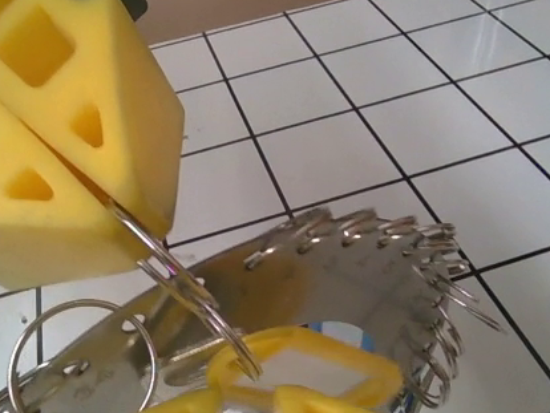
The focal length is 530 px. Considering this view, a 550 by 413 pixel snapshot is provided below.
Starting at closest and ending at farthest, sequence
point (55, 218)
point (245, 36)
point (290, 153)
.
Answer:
point (55, 218) < point (290, 153) < point (245, 36)

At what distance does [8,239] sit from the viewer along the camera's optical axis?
7.4cm

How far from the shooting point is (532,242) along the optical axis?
381 millimetres

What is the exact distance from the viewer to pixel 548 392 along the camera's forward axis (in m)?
0.307

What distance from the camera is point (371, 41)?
57.5 cm

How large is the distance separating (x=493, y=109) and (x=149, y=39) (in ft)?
1.314

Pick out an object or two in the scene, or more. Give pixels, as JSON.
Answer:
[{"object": "key", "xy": [324, 356]}, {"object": "keyring", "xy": [437, 241]}, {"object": "small wire split ring", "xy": [189, 296]}]

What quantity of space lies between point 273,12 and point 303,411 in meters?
0.662

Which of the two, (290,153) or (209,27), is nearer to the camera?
(290,153)

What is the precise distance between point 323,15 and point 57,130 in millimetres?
598

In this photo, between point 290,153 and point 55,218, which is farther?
point 290,153

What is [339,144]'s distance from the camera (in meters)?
0.466

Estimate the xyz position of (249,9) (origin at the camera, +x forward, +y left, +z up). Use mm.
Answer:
(665, 33, 247)

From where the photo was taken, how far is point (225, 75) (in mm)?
556

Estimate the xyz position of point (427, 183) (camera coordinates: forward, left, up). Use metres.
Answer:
(0.426, -0.120, 0.018)

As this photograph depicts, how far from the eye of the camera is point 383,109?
49.5cm

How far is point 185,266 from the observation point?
385 mm
